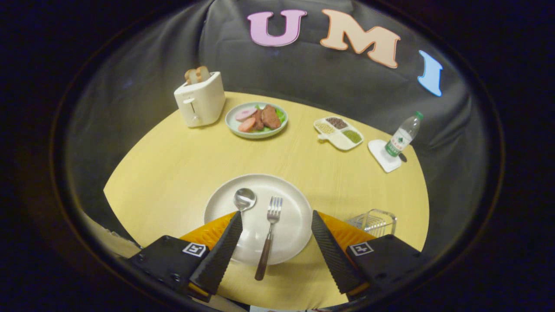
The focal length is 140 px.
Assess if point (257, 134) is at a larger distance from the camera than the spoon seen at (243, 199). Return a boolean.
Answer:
True
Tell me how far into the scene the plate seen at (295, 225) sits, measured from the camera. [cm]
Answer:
25.0 cm.
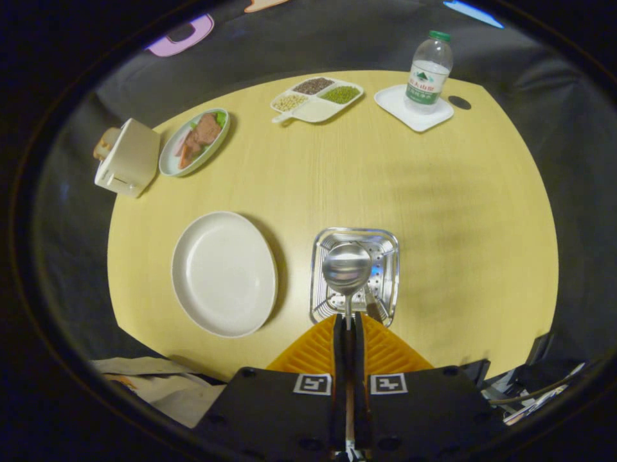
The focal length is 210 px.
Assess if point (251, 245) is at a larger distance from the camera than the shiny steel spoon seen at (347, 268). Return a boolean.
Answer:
True
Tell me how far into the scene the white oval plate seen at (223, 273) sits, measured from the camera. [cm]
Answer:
31.1 cm.
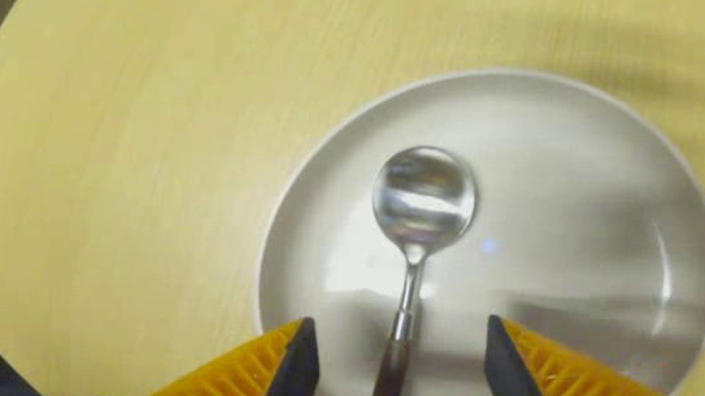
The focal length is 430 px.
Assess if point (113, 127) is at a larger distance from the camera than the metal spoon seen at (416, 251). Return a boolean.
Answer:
True
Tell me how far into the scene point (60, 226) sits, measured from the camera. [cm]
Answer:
26.5 cm.
